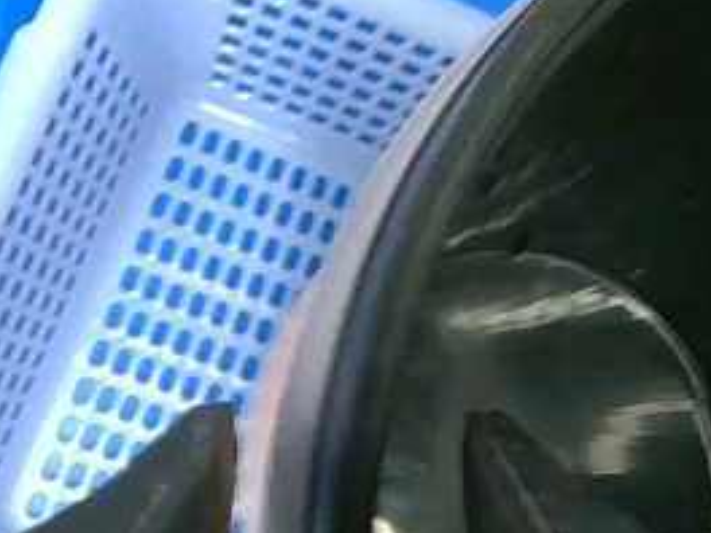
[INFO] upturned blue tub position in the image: Can't see any upturned blue tub.
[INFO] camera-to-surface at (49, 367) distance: 40.4 cm.
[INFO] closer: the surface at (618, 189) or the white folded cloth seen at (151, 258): Not in the image.
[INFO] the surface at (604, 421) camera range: 26.6 cm.
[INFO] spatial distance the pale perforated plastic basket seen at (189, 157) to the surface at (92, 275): 6.1 cm.
